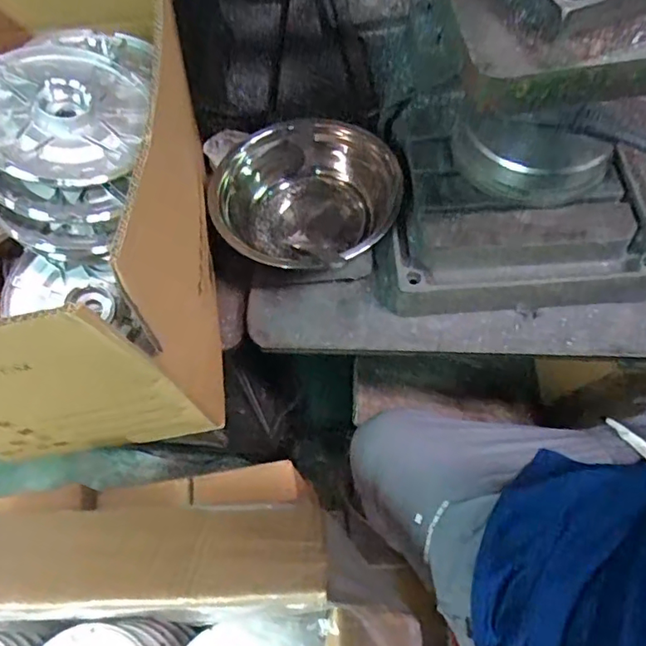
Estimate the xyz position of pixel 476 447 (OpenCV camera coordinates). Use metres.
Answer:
(0.168, 0.137, 0.603)

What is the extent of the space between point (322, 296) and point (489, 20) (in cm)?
34.7

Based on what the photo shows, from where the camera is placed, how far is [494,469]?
0.566 m

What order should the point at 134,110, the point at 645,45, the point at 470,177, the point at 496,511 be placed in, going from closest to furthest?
the point at 645,45 < the point at 134,110 < the point at 496,511 < the point at 470,177

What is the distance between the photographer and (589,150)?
2.010ft

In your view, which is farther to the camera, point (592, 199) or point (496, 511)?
point (592, 199)

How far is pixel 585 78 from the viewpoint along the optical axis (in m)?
0.398

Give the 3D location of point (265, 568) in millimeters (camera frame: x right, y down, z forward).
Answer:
(-48, 202, 454)

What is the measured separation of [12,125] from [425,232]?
421 millimetres

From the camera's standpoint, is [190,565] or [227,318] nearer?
[190,565]

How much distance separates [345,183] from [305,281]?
15.3 centimetres

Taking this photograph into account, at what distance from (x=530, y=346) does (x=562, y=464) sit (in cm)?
13.8

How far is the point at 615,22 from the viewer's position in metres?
0.396

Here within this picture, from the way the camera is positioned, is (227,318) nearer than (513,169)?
No

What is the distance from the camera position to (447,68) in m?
0.724

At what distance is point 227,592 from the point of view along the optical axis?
0.432m

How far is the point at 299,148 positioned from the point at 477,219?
0.818 ft

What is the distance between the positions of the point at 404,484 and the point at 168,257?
1.120 feet

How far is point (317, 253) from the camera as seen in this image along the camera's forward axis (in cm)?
62.8

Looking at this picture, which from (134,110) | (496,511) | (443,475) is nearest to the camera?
(134,110)

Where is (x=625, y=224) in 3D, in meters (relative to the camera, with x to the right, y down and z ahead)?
(0.334, -0.109, 0.609)

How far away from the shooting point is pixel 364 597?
3.377 ft

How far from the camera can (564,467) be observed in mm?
554
